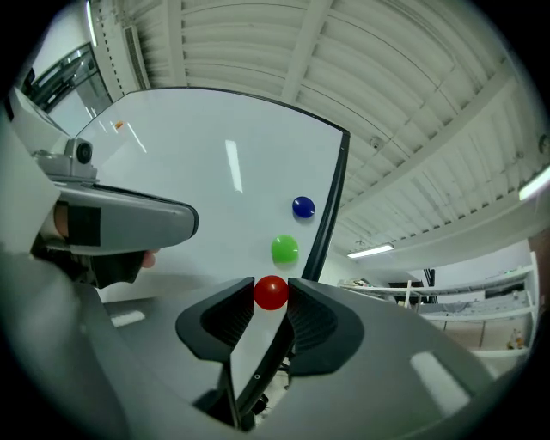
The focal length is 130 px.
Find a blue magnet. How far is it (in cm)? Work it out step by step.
Pixel: (302, 205)
Edge pixels: (292, 207), (314, 207)
Span in pixels = 314 - 292 = 22 px
Actual span ≈ 2.7 cm
Distance from the camera = focal length * actual span / span in pixels = 130 * 2.7 / 22 = 16.0 cm
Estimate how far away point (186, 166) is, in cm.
16.6
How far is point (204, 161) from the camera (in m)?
0.174
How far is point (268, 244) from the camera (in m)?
0.141
